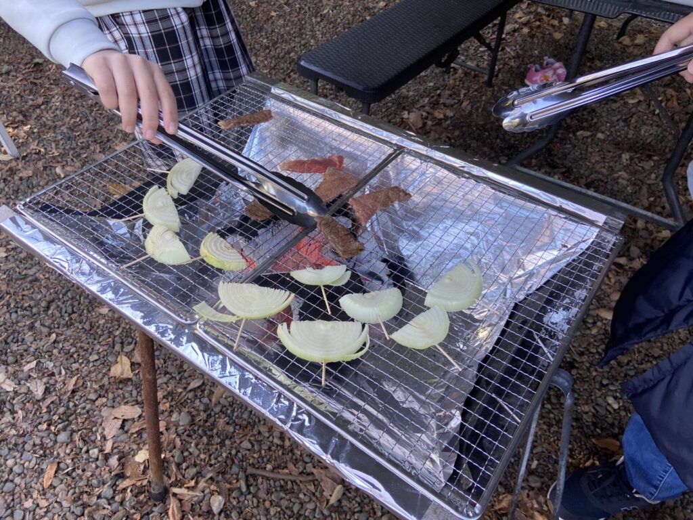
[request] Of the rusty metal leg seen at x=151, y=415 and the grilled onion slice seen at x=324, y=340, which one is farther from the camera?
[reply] The more distant is the rusty metal leg.
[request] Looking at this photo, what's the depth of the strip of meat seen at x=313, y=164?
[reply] Close to 84.1 centimeters.
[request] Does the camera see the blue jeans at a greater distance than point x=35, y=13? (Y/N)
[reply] Y
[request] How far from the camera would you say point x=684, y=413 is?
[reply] The depth is 68.4 centimeters.
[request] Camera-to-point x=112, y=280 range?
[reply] 71.5 centimeters or so.
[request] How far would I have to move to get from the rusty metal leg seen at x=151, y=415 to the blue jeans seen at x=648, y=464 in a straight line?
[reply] approx 58.8 centimeters
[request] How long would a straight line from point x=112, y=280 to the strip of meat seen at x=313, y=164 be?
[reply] Just about 27.5 centimeters.
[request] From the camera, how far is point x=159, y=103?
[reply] About 66.9 centimeters from the camera.
